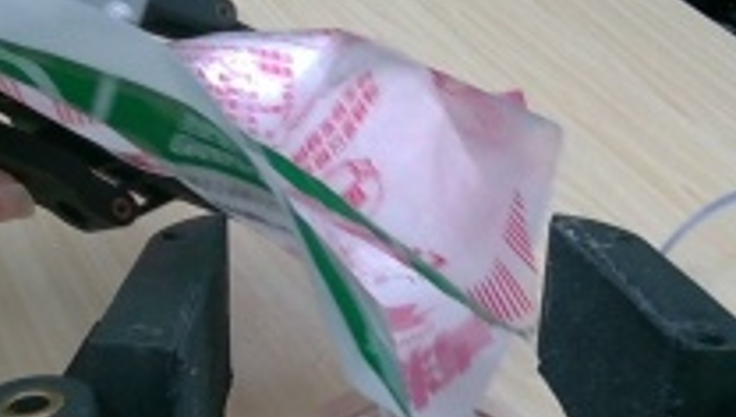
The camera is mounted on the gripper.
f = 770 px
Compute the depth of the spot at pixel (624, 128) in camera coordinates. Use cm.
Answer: approximately 44.5 cm
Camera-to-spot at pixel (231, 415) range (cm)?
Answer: approximately 27.6 cm
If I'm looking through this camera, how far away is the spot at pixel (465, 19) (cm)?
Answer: approximately 49.5 cm
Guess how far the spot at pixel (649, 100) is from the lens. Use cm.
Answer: approximately 47.1 cm
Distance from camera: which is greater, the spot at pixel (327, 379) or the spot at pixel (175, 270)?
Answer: the spot at pixel (327, 379)
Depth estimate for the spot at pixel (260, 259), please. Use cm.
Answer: approximately 32.7 cm
